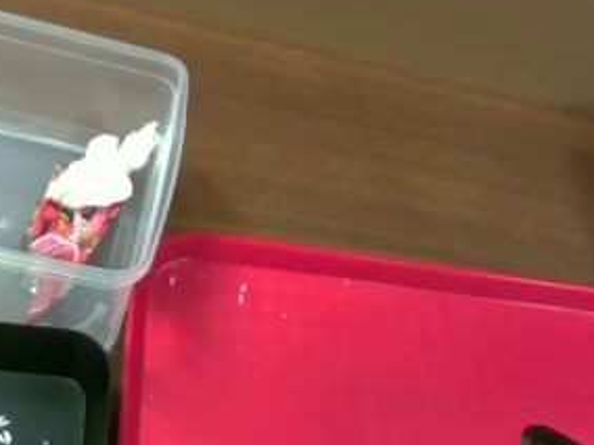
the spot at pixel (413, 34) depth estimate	26.1 inches.
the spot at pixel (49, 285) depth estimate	12.7 inches.
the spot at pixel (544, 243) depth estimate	23.5 inches.
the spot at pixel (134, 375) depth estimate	15.4 inches.
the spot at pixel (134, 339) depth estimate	15.9 inches.
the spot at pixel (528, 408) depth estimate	19.0 inches.
